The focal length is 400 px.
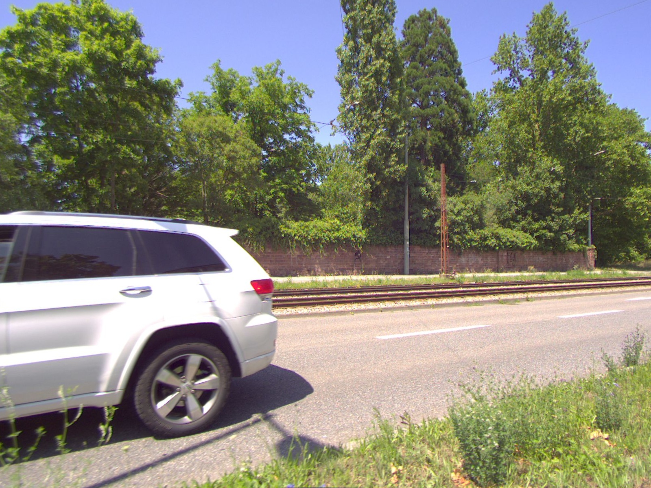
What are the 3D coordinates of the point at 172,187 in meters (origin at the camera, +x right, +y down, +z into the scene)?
(-12.51, -4.43, 32.71)

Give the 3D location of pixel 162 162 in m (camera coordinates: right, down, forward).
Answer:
(-13.64, -6.56, 33.31)

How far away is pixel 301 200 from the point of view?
36.8 m

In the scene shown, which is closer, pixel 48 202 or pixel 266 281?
pixel 266 281

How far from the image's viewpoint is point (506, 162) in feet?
150

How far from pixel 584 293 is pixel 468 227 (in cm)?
1623

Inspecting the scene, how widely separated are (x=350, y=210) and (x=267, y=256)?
75780mm

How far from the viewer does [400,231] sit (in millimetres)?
29493

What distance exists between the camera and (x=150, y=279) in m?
3.30

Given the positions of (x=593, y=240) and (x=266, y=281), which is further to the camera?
(x=593, y=240)

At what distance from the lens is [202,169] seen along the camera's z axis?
851 inches

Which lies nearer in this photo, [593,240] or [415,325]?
[415,325]

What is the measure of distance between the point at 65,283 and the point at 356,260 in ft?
80.4

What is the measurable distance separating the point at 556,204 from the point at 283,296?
45066 mm

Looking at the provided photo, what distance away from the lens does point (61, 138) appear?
62.6ft

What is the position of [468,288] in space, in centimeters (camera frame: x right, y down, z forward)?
(636, 189, 1787)

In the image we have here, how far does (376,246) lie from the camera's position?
2861 cm

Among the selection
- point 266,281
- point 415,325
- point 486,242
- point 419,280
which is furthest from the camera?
point 486,242

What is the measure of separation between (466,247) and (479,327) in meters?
26.3

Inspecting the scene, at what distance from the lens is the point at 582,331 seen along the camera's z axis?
801 centimetres

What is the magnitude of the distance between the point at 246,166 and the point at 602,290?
60.8 ft

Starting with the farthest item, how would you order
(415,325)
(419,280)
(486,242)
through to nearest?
1. (486,242)
2. (419,280)
3. (415,325)

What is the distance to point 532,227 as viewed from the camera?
1465 inches
